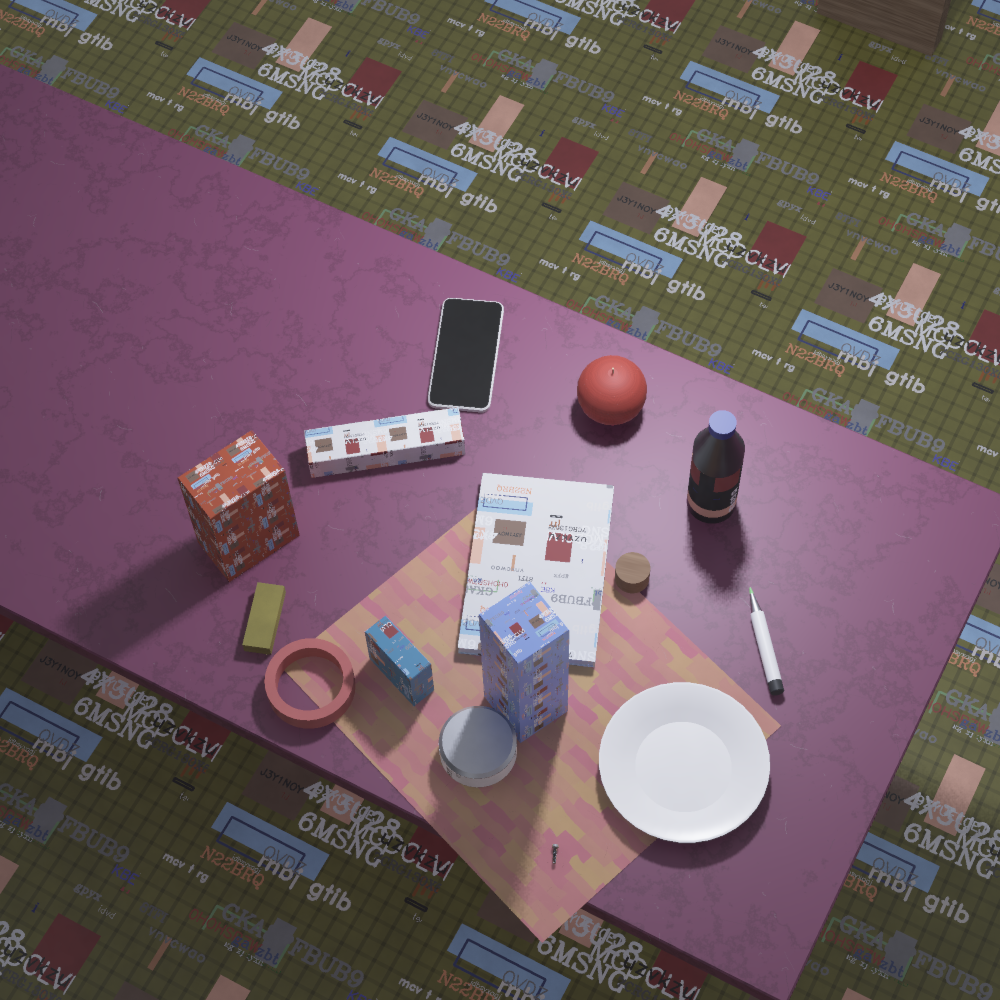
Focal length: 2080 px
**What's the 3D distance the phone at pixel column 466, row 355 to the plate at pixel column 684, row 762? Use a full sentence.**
From the phone at pixel column 466, row 355 to the plate at pixel column 684, row 762 it is 1.9 ft.

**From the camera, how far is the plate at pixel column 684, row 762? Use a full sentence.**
Along the camera's viewing axis, the plate at pixel column 684, row 762 is 7.5 ft out.

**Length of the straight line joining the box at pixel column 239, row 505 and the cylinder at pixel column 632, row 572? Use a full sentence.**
The segment joining the box at pixel column 239, row 505 and the cylinder at pixel column 632, row 572 has a length of 1.5 ft.

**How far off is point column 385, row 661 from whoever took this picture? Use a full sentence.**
Measured from the camera, point column 385, row 661 is 7.5 ft away.

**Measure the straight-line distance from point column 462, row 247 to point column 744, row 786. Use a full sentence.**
Point column 744, row 786 lies at a distance from point column 462, row 247 of about 4.7 ft.

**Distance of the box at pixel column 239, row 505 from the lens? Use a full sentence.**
In this image, the depth of the box at pixel column 239, row 505 is roughly 7.5 ft.

